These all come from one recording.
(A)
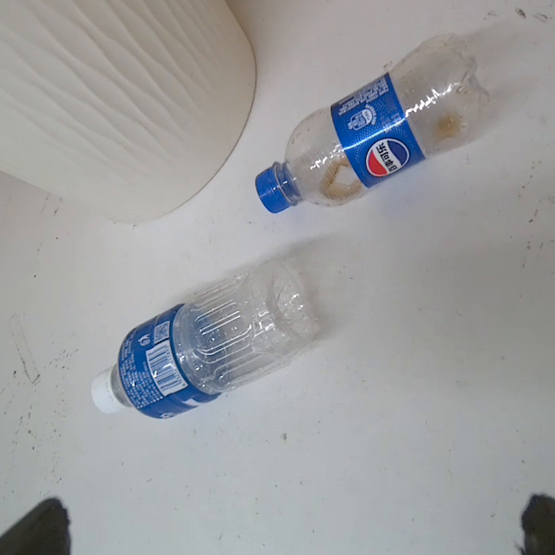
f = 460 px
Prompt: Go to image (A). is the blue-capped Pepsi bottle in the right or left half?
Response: right

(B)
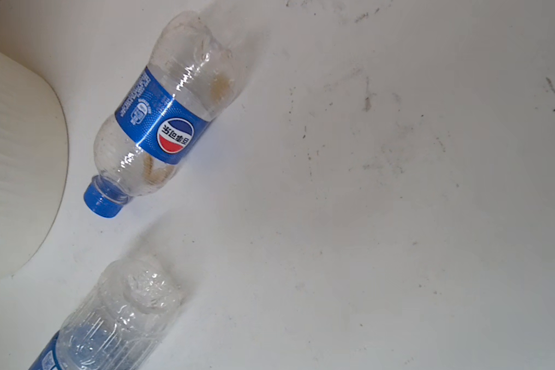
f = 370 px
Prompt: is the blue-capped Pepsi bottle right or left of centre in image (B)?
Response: left

